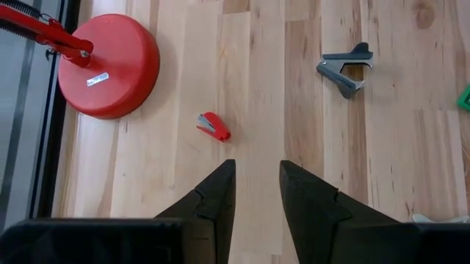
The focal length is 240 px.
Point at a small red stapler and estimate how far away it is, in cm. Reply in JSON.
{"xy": [214, 127], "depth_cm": 28.3}
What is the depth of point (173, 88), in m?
0.319
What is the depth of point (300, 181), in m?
0.082
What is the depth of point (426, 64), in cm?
25.7
